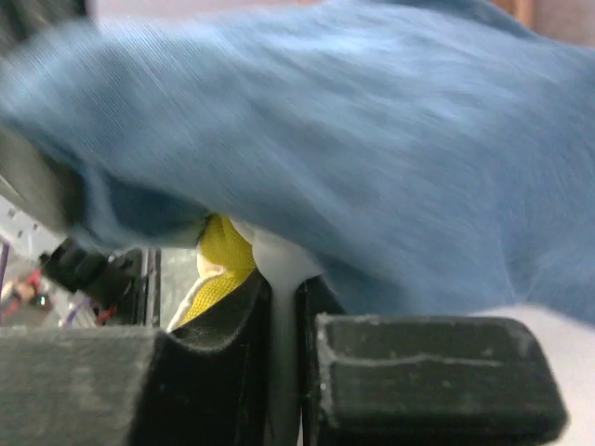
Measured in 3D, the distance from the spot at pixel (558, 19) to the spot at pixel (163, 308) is 27.7 in.
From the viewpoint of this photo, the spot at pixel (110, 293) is 22.0 in away.
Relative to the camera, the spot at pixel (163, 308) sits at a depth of 21.1 in.
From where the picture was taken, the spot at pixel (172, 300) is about 21.2 in away.
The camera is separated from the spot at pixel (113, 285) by 22.2 in.
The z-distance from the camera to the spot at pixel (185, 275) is 22.2 in.
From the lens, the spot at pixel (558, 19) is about 20.1 in away.
